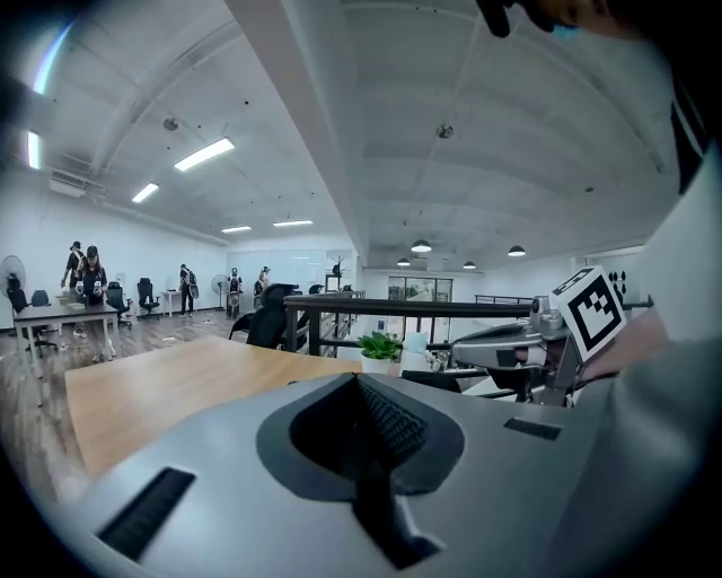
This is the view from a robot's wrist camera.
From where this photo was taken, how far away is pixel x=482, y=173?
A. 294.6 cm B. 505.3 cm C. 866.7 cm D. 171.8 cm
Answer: A. 294.6 cm
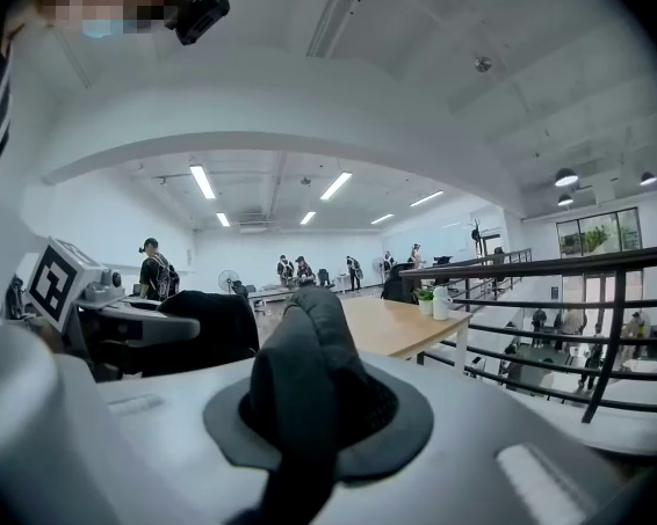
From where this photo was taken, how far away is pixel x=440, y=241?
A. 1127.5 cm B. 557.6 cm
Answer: B. 557.6 cm
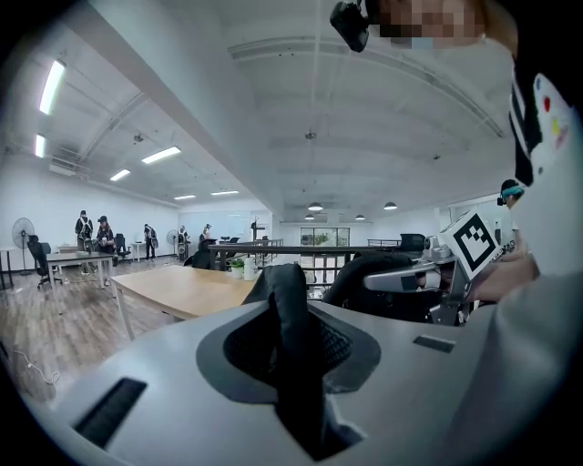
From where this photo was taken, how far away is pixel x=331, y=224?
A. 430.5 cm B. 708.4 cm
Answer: B. 708.4 cm
